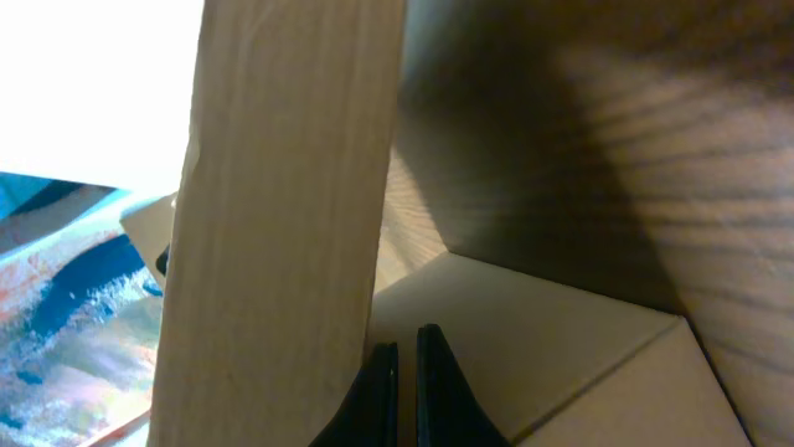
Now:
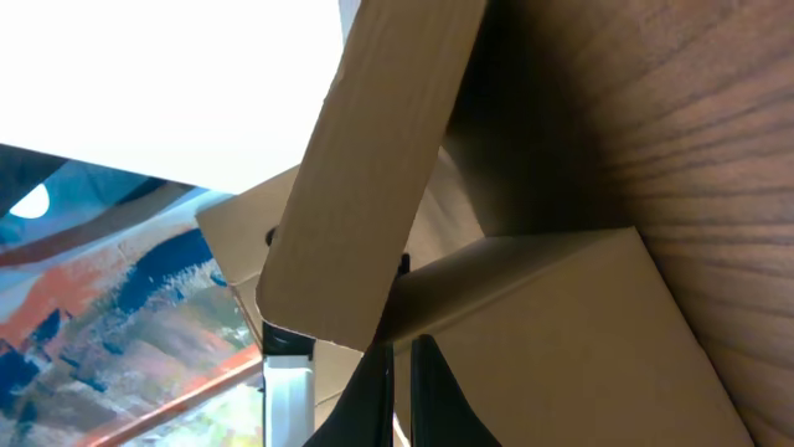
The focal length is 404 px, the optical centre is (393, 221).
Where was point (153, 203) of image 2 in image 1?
[67, 209]
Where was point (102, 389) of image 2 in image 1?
[19, 425]
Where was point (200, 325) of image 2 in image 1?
[134, 341]
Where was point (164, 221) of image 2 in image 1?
[83, 229]
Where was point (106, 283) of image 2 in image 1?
[15, 304]
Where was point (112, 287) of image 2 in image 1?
[23, 308]
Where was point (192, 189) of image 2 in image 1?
[113, 191]
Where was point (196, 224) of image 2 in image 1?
[122, 229]
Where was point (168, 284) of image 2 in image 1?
[93, 299]
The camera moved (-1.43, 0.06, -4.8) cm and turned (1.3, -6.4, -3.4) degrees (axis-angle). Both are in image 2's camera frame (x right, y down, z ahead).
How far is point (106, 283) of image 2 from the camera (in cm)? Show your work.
In image 1: (15, 304)
Lens distortion: small
With the camera's turn undone = (15, 304) rotated by (-1.3, 6.4, 3.4) degrees = (87, 286)
Parallax in x = 87 - 106 = -19 px
Pixels from centre = 87 - 393 = -306 px
Depth = (focal length × move right - pixels from centre × move ahead) / parallax = (404 × (-1.43) - (-306) × (-4.8)) / (-19) = (-577.72 - 1468.8) / (-19) = -2046.52 / (-19) = 107.7 cm
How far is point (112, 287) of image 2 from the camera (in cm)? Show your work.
In image 1: (23, 308)
Lens distortion: small
With the camera's turn undone = (23, 308) rotated by (-1.3, 6.4, 3.4) degrees = (93, 290)
Parallax in x = 93 - 112 = -19 px
Pixels from centre = 93 - 393 = -300 px
Depth = (focal length × move right - pixels from centre × move ahead) / parallax = (404 × (-1.43) - (-300) × (-4.8)) / (-19) = (-577.72 - 1440) / (-19) = -2017.72 / (-19) = 106.2 cm
